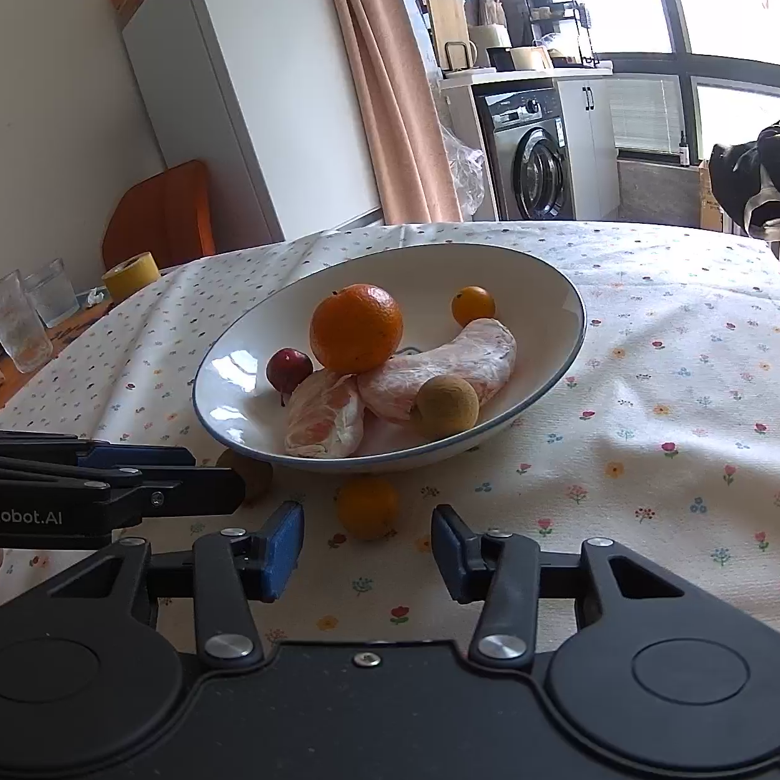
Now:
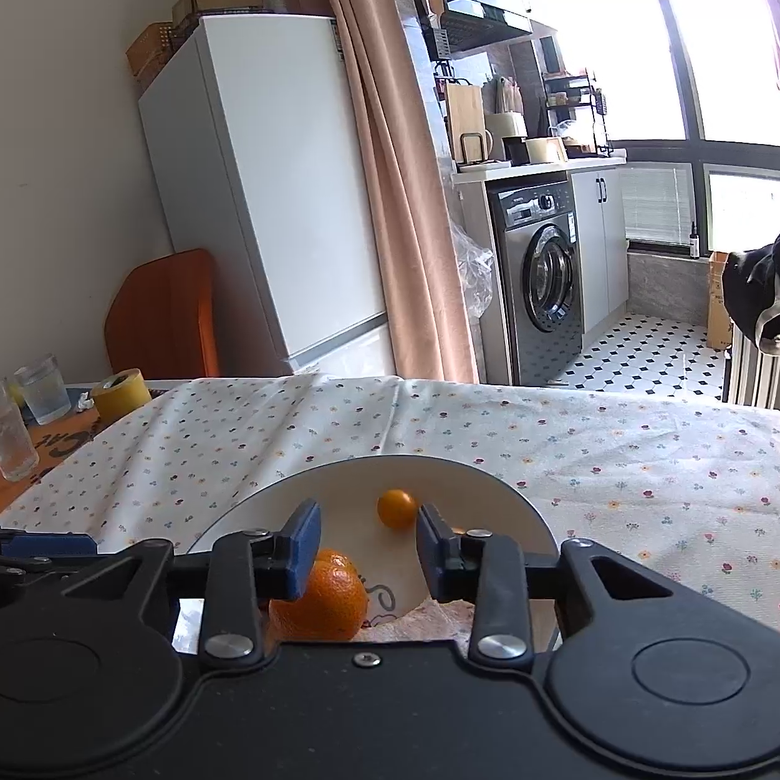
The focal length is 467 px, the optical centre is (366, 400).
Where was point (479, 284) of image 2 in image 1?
[471, 183]
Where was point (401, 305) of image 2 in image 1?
[395, 199]
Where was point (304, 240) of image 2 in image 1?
[298, 141]
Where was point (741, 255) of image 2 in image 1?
[727, 147]
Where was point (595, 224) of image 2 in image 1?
[583, 131]
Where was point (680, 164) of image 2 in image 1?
[667, 76]
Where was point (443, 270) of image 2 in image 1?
[435, 166]
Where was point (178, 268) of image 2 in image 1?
[173, 181]
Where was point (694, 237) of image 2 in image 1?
[684, 146]
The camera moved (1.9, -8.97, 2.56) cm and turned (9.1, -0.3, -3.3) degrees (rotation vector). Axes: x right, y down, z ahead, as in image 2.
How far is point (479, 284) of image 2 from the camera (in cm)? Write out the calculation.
Match in image 1: (471, 183)
Lens distortion: too large to triangulate
Depth ≈ 141.3 cm
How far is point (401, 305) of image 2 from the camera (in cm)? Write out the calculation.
Match in image 1: (395, 199)
Lens distortion: too large to triangulate
Depth ≈ 122.9 cm
